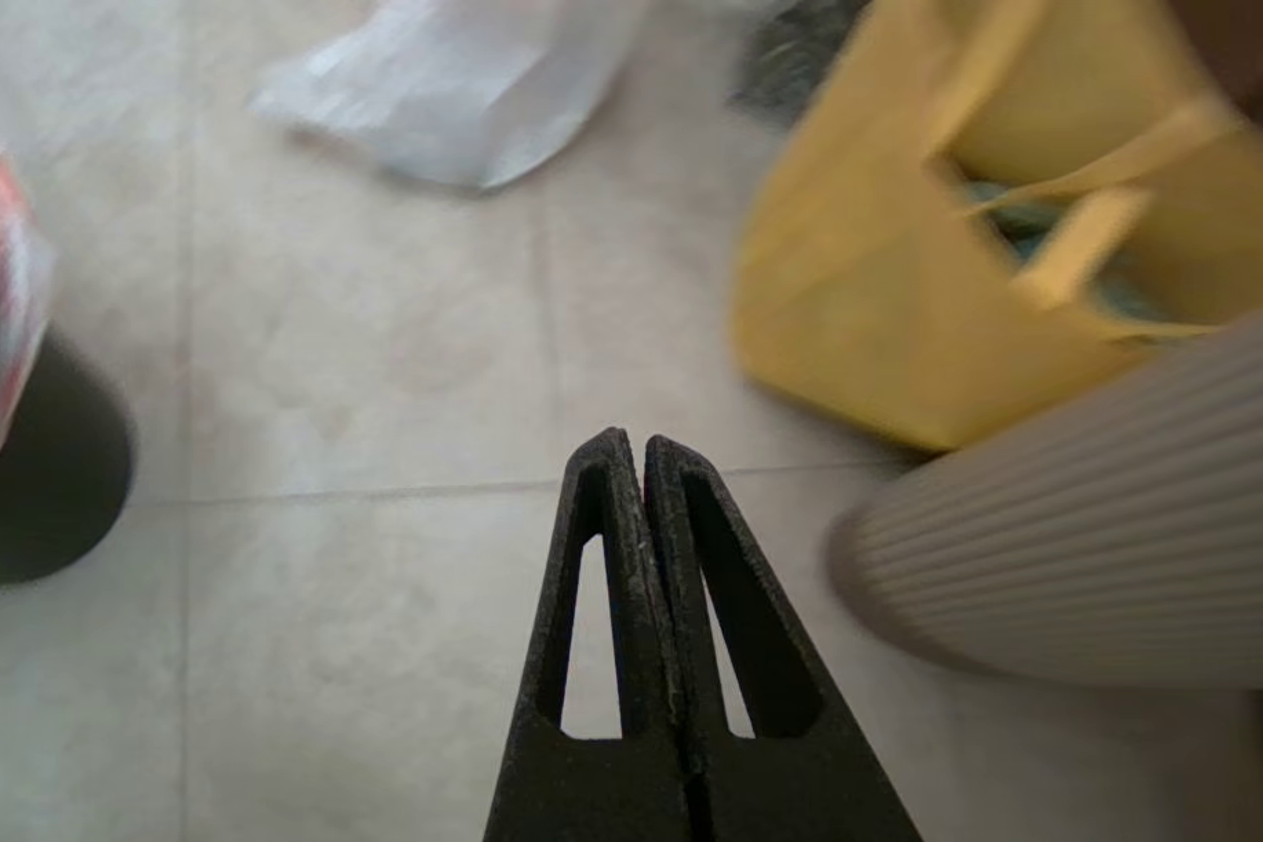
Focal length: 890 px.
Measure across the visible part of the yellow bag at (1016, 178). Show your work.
Physical span ~ 34.9 cm
Edges: (734, 309), (1213, 87)
Span in pixels = sqrt((1213 - 734)**2 + (309 - 87)**2) = 528 px
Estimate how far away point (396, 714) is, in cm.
68.7
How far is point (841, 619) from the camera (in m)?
0.72
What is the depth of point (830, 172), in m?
0.60
